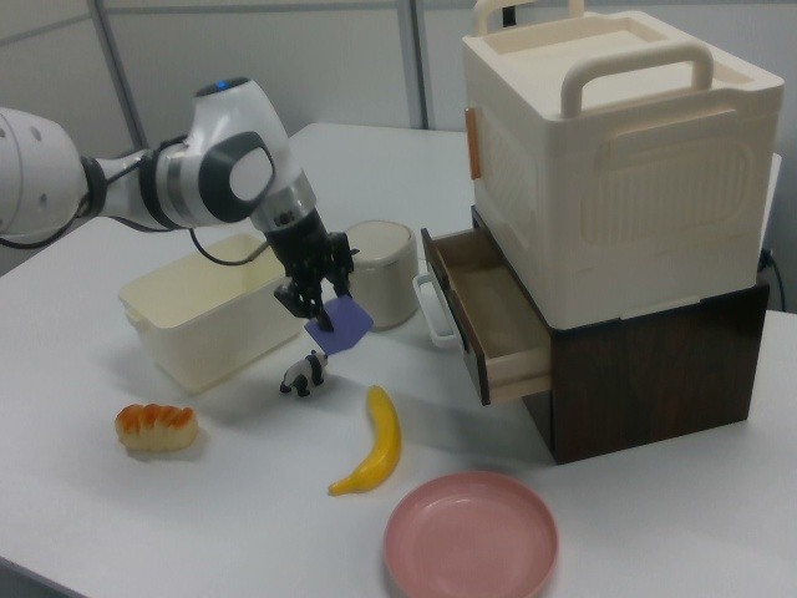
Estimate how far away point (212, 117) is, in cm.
82.8
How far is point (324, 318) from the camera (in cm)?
102.5
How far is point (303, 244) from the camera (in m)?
0.95
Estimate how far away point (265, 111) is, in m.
0.87
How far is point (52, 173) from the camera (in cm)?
61.8
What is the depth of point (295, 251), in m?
0.95
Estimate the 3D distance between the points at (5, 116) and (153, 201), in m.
0.23
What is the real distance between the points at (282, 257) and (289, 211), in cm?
7.4
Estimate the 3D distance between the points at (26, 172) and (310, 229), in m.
0.40
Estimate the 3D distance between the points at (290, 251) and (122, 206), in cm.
21.0
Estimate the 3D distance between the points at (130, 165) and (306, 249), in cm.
23.2
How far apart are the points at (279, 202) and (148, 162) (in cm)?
15.5
